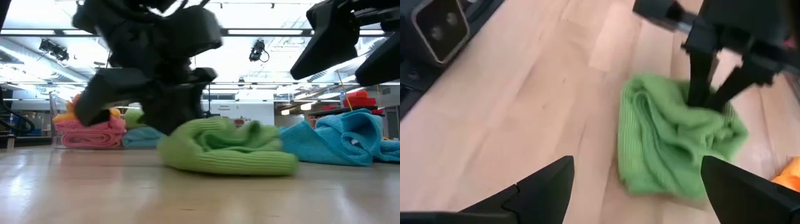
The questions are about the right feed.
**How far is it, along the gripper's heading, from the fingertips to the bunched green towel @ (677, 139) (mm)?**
80 mm.

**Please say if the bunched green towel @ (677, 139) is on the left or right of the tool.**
Right.

